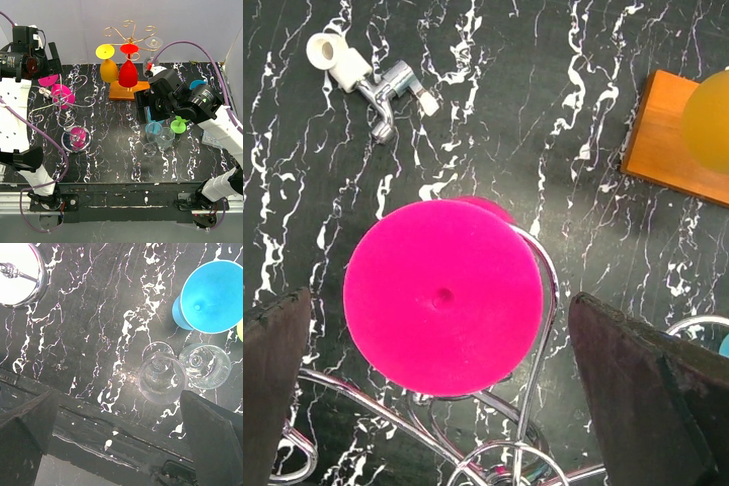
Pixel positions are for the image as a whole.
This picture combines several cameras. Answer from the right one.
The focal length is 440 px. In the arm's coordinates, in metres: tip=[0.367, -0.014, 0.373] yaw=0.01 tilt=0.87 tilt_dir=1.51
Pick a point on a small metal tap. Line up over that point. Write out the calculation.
Small metal tap: at (379, 98)
Spot straight below the gripper: (434, 293)
Offset right in the image ≈ -0.042 m
Offset up in the image ≈ 0.173 m
Image right, in the arm's axes = (cos(yaw), sin(yaw)) = (cos(0.01), sin(0.01)) = (1.000, 0.010)
Image up, in the arm's axes = (-sin(yaw), cos(yaw)) = (-0.010, 1.000)
Move = offset right * image right + offset up * image up = -0.042 * (1.000, 0.010) + 0.173 * (-0.010, 1.000) = (-0.044, 0.173) m
Target = tip + move = (0.367, -0.014) + (-0.044, 0.173) = (0.323, 0.159) m
Distance to move = sqrt((-0.044)^2 + 0.173^2) = 0.179 m
Lined up before the move (within 0.02 m)? 0.179 >= 0.02, so no
